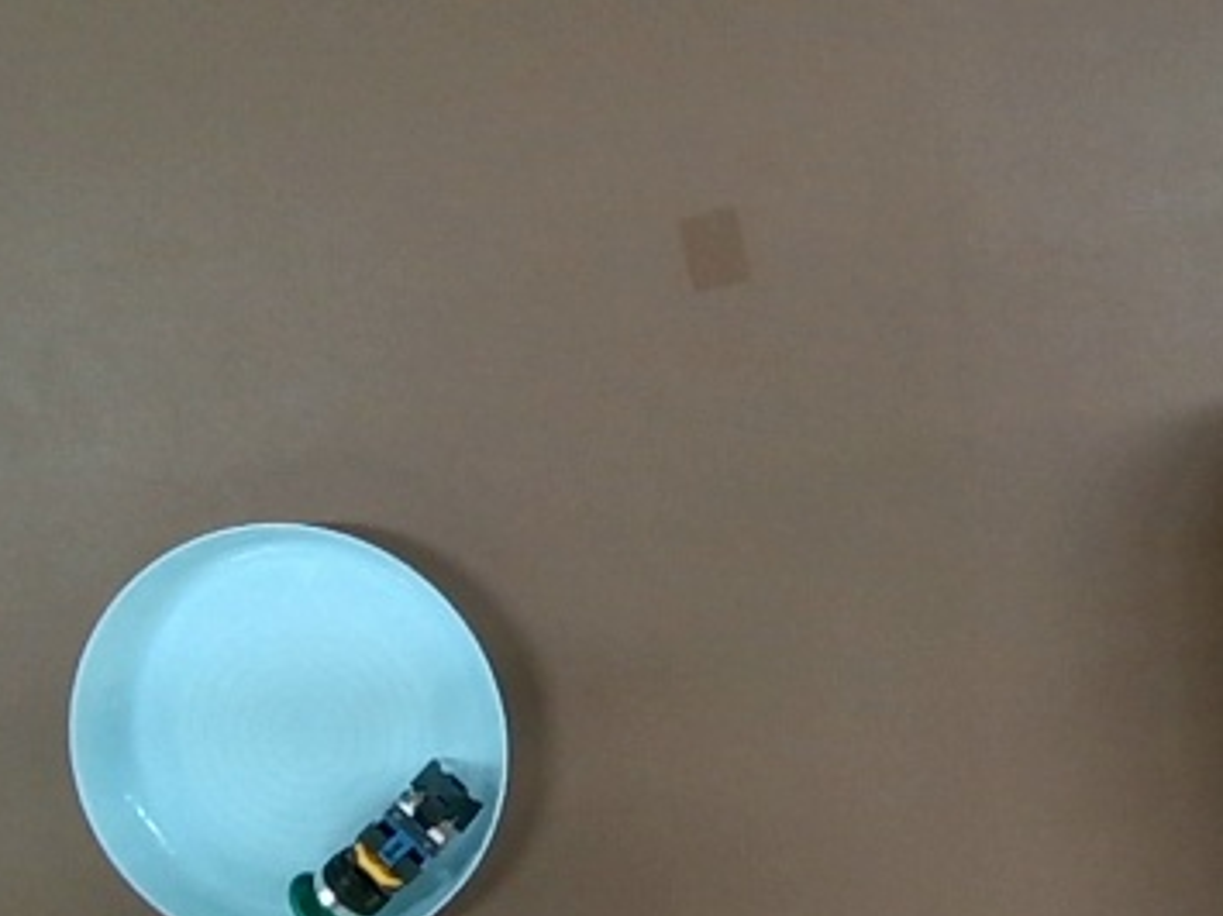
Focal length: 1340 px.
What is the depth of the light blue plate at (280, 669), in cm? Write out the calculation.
Actual span ≈ 18.4 cm
Opposite edges: (70, 742), (504, 742)
Apparent span = 504 − 70 = 434 px
Depth = focal length × actual span ÷ apparent span = 1340 × 18.4 ÷ 434 = 56.8 cm
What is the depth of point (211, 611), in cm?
56.2
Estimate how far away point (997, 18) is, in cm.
52.3
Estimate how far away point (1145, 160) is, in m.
0.525
